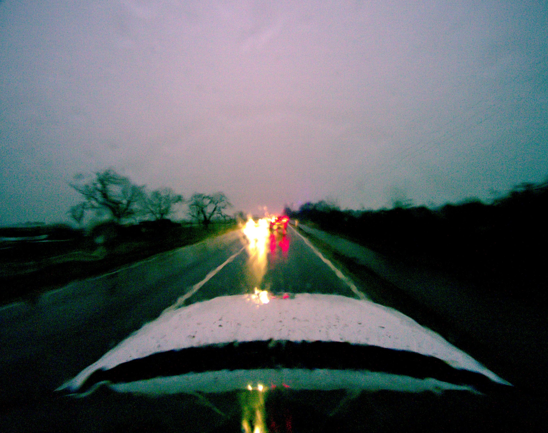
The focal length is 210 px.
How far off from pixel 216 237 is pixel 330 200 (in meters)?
15.3

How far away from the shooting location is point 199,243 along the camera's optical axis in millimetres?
13106

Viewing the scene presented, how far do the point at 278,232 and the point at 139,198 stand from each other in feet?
96.6

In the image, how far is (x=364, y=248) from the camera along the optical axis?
10.5 m

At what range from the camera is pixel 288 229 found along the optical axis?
62.0ft

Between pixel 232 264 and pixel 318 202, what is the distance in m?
49.3

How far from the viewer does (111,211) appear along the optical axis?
30.0 m

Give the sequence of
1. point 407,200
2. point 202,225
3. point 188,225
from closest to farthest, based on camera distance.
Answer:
point 407,200, point 188,225, point 202,225

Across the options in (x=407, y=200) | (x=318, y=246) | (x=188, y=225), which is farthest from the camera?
(x=188, y=225)

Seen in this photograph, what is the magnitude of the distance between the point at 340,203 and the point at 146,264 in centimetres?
2122

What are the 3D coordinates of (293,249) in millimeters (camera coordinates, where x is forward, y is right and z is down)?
(9598, 726, 1561)

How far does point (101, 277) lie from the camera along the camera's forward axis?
5.98 meters

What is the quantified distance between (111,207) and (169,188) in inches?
476

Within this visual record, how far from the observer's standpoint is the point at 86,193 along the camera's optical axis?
2881 centimetres

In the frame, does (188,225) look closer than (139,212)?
Yes

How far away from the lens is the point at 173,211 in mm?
43216

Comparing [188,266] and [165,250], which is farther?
[165,250]

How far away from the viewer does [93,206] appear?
1165 inches

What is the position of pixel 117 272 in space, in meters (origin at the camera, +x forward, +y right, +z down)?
(6.58, -5.15, 1.82)

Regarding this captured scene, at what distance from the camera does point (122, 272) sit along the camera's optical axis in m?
6.68

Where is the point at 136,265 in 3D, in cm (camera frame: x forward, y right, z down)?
(737, -510, 177)

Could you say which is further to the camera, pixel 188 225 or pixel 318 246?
pixel 188 225

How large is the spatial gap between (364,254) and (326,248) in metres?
1.88
